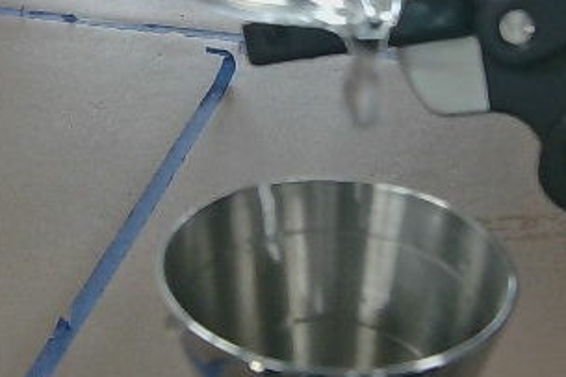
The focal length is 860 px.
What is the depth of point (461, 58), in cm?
12.9
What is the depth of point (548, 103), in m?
0.12
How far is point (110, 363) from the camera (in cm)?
35.4
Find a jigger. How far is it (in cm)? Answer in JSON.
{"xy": [338, 307], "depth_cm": 19.7}
